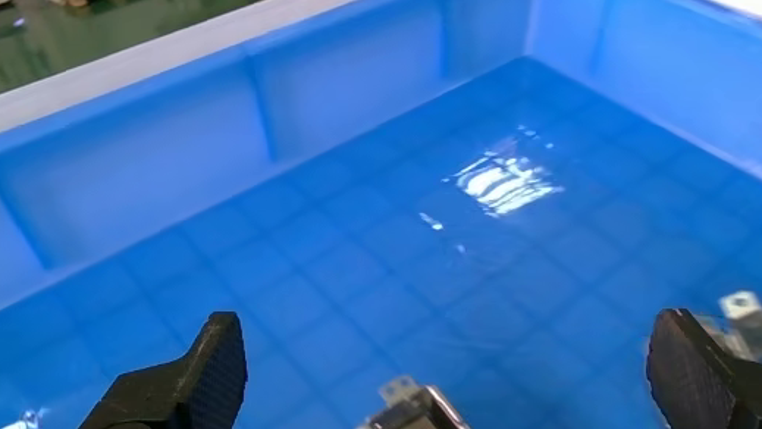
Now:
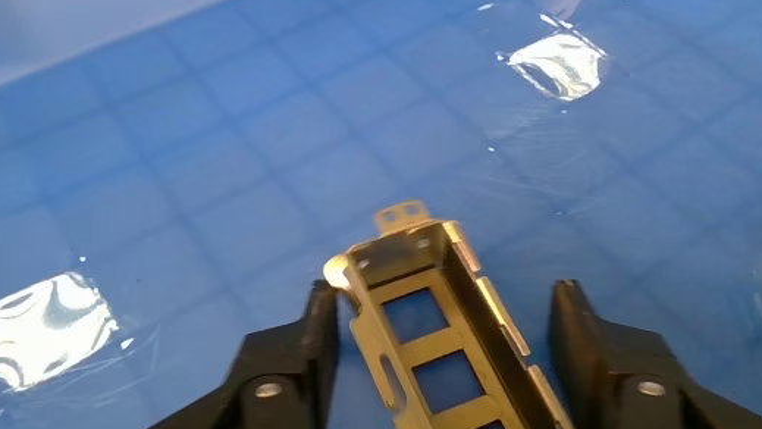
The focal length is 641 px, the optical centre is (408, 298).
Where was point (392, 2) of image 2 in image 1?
[360, 193]
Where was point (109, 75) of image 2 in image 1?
[142, 266]
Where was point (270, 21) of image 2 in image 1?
[266, 213]
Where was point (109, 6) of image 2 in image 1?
[141, 213]
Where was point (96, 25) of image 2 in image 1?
[131, 227]
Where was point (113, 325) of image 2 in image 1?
out of view
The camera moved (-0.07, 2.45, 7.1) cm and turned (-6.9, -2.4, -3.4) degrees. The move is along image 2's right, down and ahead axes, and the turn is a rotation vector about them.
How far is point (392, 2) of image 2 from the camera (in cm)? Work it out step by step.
Same point in image 1: (360, 193)
Lens distortion: small
Without the rotation = (360, 193) rotated by (6.9, 2.4, 3.4) degrees = (395, 110)
Parallax in y = 110 - 2 = 108 px
Pixels from centre = 110 - 298 = -188 px
Depth = (focal length * move down - pixels from centre * move ahead) / parallax = (641 * 2.45 - (-188) * 7.1) / 108 = (1570.45 - (-1334.8)) / 108 = 2905.25 / 108 = 26.9 cm
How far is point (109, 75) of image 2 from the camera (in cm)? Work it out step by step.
Same point in image 1: (142, 266)
Lens distortion: small
Without the rotation = (142, 266) rotated by (6.9, 2.4, 3.4) degrees = (174, 174)
Parallax in y = 174 - 75 = 99 px
Pixels from centre = 174 - 298 = -124 px
Depth = (focal length * move down - pixels from centre * move ahead) / parallax = (641 * 2.45 - (-124) * 7.1) / 99 = (1570.45 - (-880.4)) / 99 = 2450.85 / 99 = 24.8 cm
